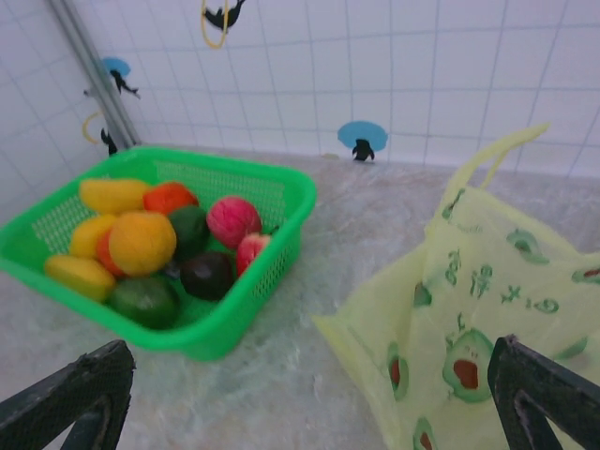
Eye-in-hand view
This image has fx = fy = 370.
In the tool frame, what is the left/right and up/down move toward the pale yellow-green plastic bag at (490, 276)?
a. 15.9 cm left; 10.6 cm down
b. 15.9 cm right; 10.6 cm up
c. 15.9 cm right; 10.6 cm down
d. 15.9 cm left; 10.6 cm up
c.
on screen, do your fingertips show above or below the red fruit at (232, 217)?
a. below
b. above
a.
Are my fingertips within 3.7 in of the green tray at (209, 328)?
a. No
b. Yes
a.
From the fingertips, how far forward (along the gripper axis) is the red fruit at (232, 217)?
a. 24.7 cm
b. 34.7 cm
b.
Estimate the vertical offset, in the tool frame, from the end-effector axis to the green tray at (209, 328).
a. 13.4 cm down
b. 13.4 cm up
a.
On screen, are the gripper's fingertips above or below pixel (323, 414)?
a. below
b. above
b.
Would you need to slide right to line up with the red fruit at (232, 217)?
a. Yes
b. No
b.
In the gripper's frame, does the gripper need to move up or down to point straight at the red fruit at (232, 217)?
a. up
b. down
b.
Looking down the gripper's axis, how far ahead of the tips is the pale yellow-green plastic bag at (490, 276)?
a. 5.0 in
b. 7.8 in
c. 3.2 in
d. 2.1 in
b.
